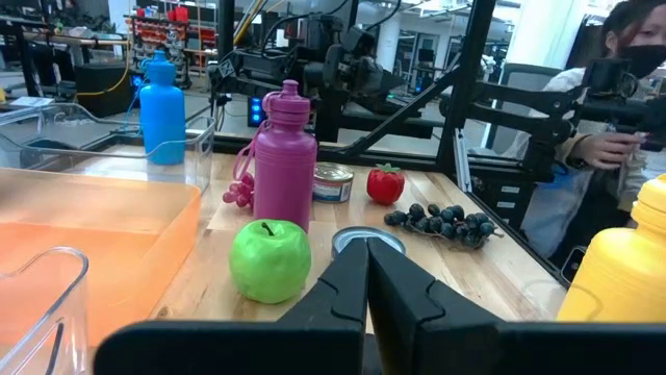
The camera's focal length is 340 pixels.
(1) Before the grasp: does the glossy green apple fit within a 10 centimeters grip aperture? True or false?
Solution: true
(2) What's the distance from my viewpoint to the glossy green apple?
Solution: 29.8 centimeters
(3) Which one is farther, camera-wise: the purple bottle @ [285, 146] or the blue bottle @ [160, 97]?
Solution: the blue bottle
